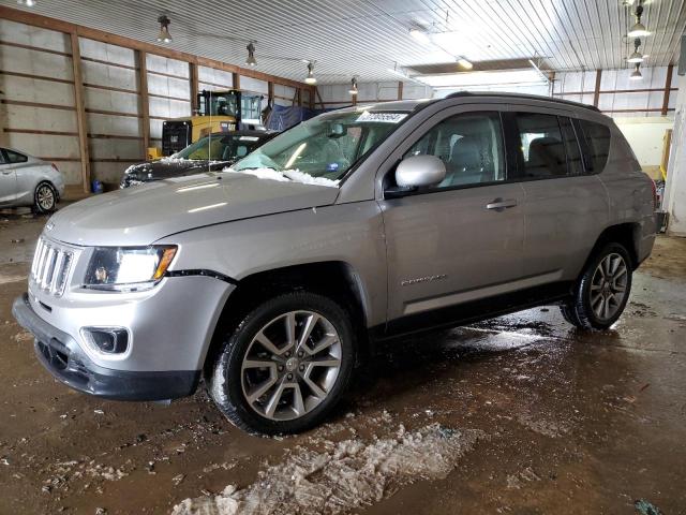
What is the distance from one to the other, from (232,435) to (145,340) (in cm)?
76

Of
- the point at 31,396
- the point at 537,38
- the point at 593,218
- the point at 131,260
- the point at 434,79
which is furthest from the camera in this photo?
the point at 434,79

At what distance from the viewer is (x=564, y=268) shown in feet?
11.6

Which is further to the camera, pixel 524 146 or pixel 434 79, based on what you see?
pixel 434 79

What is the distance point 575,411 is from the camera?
2.78m

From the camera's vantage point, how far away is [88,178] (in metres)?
15.5

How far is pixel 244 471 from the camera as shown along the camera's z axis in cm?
220

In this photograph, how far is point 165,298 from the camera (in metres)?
2.02

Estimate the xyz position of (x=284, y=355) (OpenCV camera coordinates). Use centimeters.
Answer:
(-28, 46, 241)

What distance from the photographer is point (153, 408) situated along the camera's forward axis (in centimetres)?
279

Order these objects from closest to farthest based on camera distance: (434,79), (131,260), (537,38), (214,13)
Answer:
(131,260) < (214,13) < (537,38) < (434,79)

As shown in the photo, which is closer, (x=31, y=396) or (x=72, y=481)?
(x=72, y=481)

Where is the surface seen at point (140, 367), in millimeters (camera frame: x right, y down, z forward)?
(-813, 442, 2057)

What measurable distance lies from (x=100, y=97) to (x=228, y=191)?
615 inches

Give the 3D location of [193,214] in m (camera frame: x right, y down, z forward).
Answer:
(-0.63, -0.18, 2.15)

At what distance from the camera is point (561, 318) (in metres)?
4.53

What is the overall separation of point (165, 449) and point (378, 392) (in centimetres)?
120

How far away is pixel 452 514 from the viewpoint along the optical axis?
6.42 ft

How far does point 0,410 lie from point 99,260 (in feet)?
4.36

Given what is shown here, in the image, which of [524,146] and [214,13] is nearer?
[524,146]

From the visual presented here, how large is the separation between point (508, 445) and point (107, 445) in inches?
74.6

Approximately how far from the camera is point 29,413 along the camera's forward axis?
271 cm

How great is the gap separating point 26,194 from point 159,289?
10347 mm
